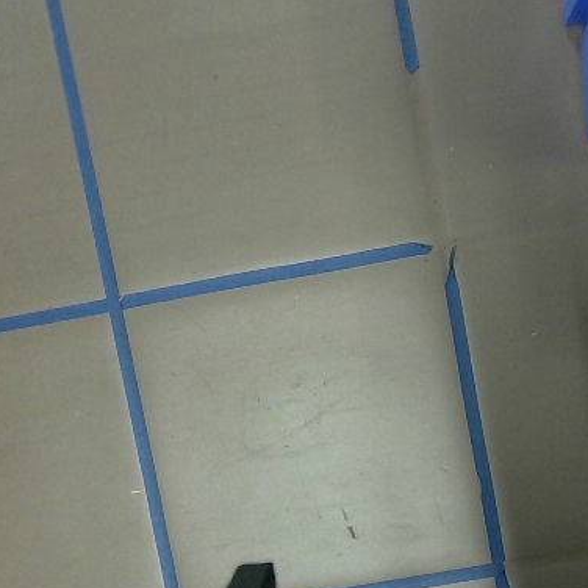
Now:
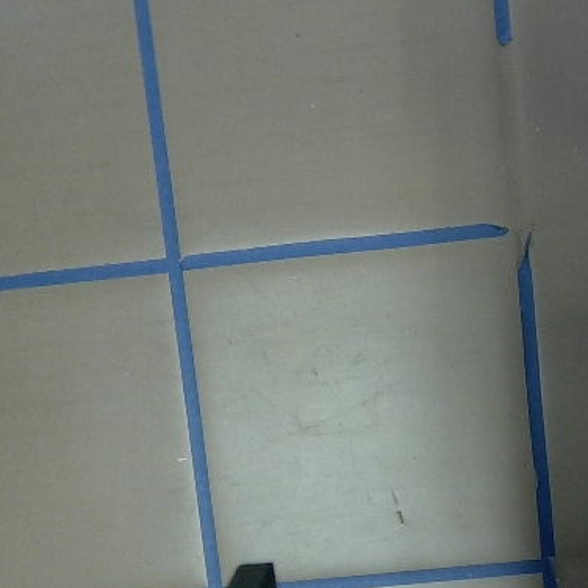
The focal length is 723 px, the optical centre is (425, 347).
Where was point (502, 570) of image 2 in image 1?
[456, 576]
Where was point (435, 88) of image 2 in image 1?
[351, 117]
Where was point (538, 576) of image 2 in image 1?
[491, 580]
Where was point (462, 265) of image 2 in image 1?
[391, 284]
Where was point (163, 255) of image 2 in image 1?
[103, 296]
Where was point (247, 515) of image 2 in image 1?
[203, 542]
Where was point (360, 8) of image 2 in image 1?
[274, 46]
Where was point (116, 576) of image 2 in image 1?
out of view
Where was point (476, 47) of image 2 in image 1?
[387, 75]
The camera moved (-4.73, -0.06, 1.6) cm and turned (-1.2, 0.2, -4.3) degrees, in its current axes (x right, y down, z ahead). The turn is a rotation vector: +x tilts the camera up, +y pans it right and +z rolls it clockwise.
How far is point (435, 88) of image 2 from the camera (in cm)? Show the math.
Same point in image 1: (351, 117)
Lens distortion: small
Without the rotation = (351, 117) rotated by (1.2, -0.2, 4.3) degrees = (366, 95)
Shift in x = 366 - 435 = -69 px
Pixels from centre = 366 - 425 = -59 px
Depth = (focal length · move right - pixels from centre · move ahead) / shift = (723 · (-4.73) - (-59) · 1.6) / (-69) = (-3419.79 - (-94.4)) / (-69) = -3325.39 / (-69) = 48.2 cm
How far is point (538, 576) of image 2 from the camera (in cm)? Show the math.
Same point in image 1: (491, 580)
Lens distortion: small
Without the rotation = (491, 580) rotated by (1.2, -0.2, 4.3) degrees = (471, 568)
Shift in x = 471 - 538 = -67 px
Pixels from centre = 471 - 425 = 46 px
Depth = (focal length · move right - pixels from centre · move ahead) / shift = (723 · (-4.73) - 46 · 1.6) / (-67) = (-3419.79 - 73.6) / (-67) = -3493.39 / (-67) = 52.1 cm
